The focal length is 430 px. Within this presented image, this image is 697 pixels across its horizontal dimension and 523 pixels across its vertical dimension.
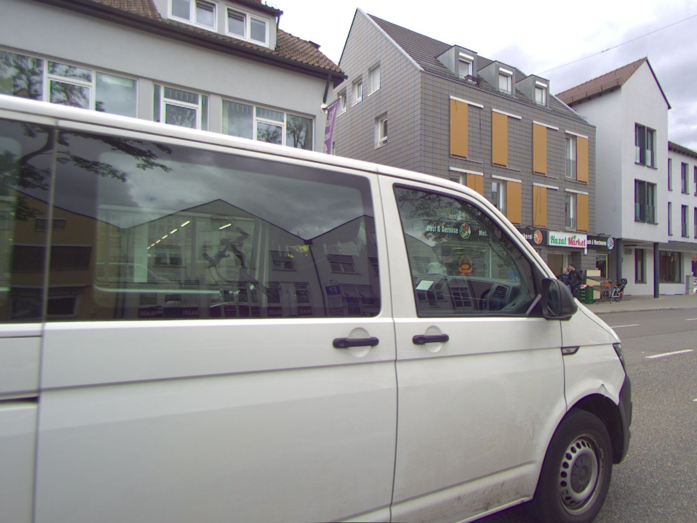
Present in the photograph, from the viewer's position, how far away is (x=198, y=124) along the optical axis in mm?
1355

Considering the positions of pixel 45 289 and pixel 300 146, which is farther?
pixel 45 289

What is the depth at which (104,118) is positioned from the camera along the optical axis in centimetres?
143

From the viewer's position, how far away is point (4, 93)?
3.99ft

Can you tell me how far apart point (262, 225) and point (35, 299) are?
187 cm

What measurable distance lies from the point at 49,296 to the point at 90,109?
1.80 metres

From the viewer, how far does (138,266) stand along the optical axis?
136 centimetres

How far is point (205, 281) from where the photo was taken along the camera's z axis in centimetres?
153

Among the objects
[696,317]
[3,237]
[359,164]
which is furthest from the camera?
[696,317]

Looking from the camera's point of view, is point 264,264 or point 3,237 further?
point 264,264

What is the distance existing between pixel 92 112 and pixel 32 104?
237 mm

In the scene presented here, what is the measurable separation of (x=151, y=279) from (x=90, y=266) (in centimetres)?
17

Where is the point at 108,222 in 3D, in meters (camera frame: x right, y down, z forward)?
(-0.74, -0.12, 1.35)

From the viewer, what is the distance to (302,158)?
1.57 meters

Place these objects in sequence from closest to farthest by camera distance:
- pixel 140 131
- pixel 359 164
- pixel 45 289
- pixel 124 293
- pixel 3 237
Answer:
pixel 3 237
pixel 140 131
pixel 359 164
pixel 45 289
pixel 124 293

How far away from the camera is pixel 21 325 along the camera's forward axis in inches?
103

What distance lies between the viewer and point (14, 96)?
123 centimetres

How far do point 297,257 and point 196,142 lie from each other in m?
0.54

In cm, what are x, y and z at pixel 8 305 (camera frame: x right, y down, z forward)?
(-198, 25, 256)

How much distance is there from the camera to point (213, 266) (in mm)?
1451

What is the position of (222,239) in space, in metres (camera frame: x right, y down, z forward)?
(-0.44, -0.08, 1.53)

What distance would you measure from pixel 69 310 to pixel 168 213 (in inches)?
69.0

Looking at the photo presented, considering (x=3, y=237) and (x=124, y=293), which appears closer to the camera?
(x=3, y=237)
